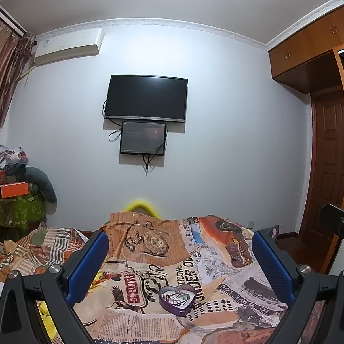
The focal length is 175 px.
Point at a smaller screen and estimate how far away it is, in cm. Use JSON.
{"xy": [143, 137], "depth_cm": 145.2}
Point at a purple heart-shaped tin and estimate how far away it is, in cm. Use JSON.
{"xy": [176, 299], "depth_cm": 38.7}
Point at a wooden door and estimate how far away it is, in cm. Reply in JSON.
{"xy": [327, 181], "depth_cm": 152.5}
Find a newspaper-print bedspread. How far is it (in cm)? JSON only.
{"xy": [151, 320], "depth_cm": 32.0}
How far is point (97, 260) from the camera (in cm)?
9.7
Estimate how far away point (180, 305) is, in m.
0.364
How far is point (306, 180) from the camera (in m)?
1.898
